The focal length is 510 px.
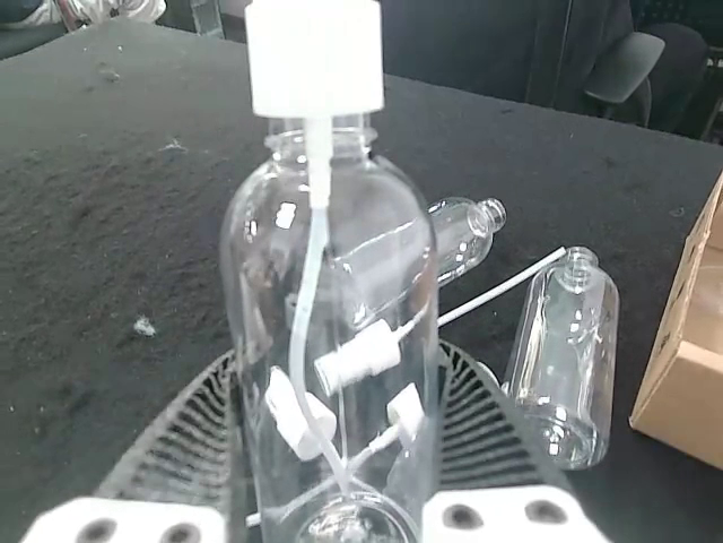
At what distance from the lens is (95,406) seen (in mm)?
242

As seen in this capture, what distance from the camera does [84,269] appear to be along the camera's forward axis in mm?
311

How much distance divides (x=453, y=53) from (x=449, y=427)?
0.716m

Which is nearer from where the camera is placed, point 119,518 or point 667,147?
point 119,518

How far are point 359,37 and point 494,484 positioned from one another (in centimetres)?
9.9

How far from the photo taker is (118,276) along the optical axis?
0.305m

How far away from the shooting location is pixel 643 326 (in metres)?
0.260

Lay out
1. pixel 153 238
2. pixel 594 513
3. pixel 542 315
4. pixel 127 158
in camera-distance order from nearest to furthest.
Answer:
pixel 594 513
pixel 542 315
pixel 153 238
pixel 127 158

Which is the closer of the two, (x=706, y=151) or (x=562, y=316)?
(x=562, y=316)

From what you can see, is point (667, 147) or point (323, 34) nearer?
point (323, 34)

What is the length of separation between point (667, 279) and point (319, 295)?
0.240 meters

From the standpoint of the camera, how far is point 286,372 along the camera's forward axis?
0.129 metres

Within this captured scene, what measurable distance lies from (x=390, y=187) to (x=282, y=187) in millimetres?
27

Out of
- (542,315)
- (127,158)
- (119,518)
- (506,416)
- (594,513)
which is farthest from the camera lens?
(127,158)

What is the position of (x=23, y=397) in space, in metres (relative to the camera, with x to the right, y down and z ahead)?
(-0.161, 0.063, 0.249)

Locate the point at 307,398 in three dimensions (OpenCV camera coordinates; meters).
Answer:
(-0.012, 0.033, 0.129)

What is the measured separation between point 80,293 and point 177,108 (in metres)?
0.224

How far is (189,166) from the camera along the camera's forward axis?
386 millimetres

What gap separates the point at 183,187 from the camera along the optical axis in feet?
1.206

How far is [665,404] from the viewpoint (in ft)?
0.663

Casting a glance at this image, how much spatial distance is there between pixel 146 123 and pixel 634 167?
1.262ft

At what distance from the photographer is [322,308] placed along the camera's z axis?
4.87 inches

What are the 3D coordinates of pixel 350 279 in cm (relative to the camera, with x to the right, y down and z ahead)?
(-0.1, 0.3, 12.3)
